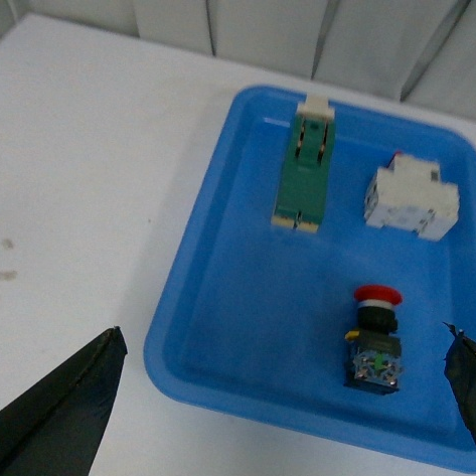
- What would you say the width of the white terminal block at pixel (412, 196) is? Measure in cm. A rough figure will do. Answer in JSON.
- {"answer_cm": 8}
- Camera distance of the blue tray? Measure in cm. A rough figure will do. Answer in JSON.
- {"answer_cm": 32}
